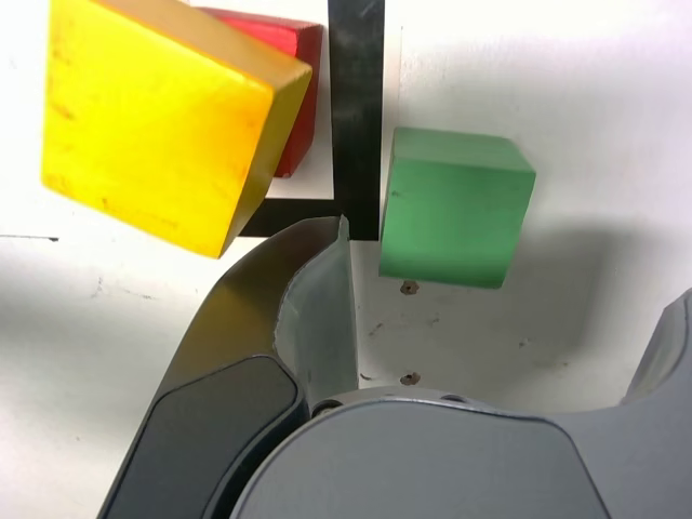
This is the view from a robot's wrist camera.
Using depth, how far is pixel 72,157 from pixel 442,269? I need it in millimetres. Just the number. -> 100
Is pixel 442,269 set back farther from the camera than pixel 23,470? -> No.
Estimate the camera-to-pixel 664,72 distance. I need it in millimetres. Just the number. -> 134
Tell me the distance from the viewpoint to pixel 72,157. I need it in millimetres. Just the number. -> 82
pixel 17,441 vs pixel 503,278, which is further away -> pixel 17,441
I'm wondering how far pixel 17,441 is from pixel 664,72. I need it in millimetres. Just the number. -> 396
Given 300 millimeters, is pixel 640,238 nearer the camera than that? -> Yes.
